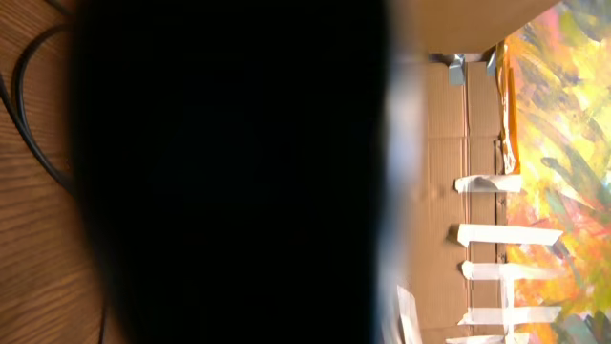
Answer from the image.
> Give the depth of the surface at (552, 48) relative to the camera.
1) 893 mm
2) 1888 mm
1
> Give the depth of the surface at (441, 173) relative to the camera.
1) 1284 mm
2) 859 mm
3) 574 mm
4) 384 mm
2
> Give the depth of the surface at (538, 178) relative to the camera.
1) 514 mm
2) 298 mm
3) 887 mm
3
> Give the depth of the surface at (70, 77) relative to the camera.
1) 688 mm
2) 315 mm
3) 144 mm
2
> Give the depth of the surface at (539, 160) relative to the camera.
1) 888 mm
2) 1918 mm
1
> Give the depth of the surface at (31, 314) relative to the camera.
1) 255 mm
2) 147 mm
1
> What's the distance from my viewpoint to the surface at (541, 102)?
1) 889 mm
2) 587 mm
1
